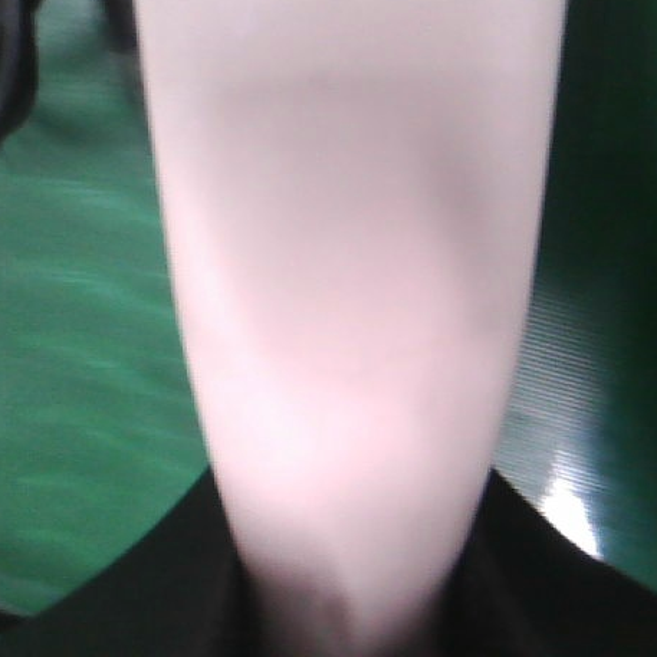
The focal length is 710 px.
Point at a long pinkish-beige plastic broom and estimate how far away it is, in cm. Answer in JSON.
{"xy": [354, 255], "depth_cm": 7.5}
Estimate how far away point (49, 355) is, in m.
0.160
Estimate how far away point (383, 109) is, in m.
0.072
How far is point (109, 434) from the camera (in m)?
0.167
